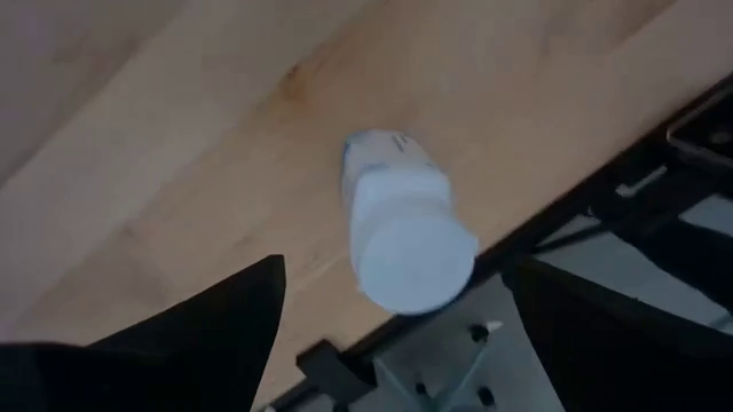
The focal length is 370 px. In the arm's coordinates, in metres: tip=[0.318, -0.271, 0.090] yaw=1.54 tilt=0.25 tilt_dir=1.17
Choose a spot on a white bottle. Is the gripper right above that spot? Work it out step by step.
White bottle: pixel (414, 245)
Going straight down, the gripper lands at: (392, 253)
Offset right in the picture: about 0.007 m
Offset up in the picture: about 0.002 m
Picture right, in the arm's axes = (cos(yaw), sin(yaw)) = (cos(1.54), sin(1.54)) = (0.031, 1.000)
Picture up, in the arm's axes = (-sin(yaw), cos(yaw)) = (-1.000, 0.031)
Move = offset right * picture right + offset up * picture up = 0.007 * (0.031, 1.000) + 0.002 * (-1.000, 0.031) = (-0.002, 0.007) m
Target = tip + move = (0.318, -0.271) + (-0.002, 0.007) = (0.316, -0.264) m
Distance to move = sqrt((-0.002)^2 + 0.007^2) = 0.007 m
Lined up (within 0.02 m)? 0.007 < 0.02, so yes
